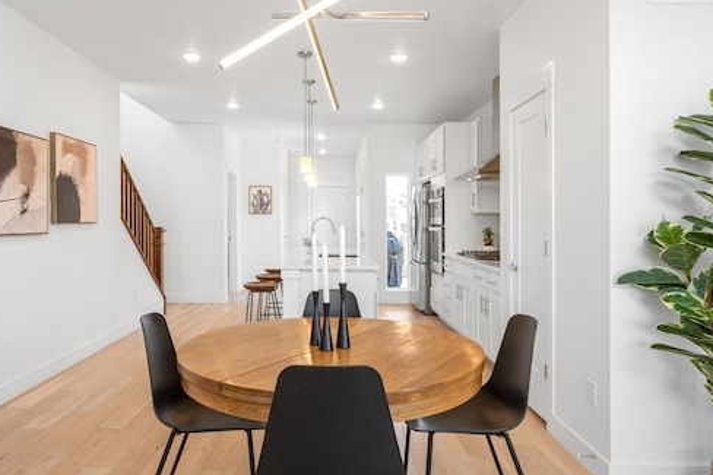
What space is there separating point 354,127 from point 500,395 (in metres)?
6.31

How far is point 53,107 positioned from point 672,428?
4.66 meters

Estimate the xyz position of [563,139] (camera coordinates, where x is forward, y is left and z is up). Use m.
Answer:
(2.93, -1.14, 0.54)

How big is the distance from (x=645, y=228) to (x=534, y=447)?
1.34 meters

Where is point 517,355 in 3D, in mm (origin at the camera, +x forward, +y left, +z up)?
(2139, -646, -475)

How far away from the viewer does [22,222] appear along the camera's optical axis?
3.64m

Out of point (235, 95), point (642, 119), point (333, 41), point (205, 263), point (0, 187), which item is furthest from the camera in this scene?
point (205, 263)

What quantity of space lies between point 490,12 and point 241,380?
3.24m

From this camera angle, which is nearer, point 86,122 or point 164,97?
point 86,122

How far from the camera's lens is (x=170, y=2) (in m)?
3.41

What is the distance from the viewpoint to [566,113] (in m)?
2.89

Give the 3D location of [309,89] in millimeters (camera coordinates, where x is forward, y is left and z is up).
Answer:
(5750, 537, 1651)

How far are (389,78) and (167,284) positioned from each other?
463cm

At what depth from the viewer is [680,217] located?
8.13 ft

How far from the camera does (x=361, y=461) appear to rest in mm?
1387

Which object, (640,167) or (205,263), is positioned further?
(205,263)

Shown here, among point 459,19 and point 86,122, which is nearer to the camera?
point 459,19

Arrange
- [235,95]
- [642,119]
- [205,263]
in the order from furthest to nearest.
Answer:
[205,263], [235,95], [642,119]

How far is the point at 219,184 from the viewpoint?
7.72 meters

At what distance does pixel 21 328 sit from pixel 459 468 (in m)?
3.14

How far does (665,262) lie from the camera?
233 centimetres

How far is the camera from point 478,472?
8.68 feet

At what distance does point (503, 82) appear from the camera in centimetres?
395
